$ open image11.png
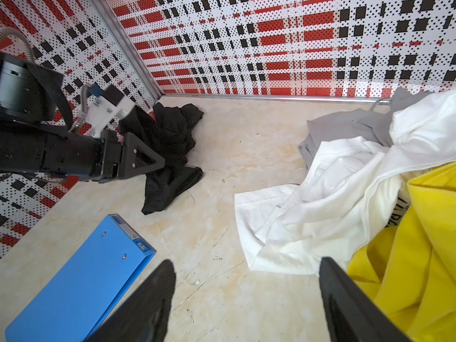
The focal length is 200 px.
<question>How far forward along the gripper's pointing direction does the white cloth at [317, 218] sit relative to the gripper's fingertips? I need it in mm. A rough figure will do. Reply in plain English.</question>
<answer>The gripper's remaining advance to be level with the white cloth at [317, 218] is 121 millimeters.</answer>
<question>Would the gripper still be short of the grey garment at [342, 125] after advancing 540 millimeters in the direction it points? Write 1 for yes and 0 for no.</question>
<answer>0</answer>
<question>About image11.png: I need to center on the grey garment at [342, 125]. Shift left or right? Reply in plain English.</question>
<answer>In the photo, the grey garment at [342, 125] is found to the right of the gripper.</answer>
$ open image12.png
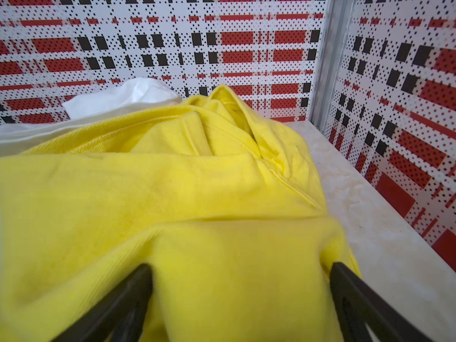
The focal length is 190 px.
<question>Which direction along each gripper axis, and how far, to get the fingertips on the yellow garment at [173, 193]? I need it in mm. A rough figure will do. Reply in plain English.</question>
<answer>Your fingertips get to the yellow garment at [173, 193] if you move the hand 40 millimeters to the left, 23 millimeters up and 35 millimeters forward.</answer>
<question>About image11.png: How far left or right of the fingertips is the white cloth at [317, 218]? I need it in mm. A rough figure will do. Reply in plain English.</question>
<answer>Seen from the wrist camera, the white cloth at [317, 218] is offset from the fingertips by 83 millimeters to the right.</answer>
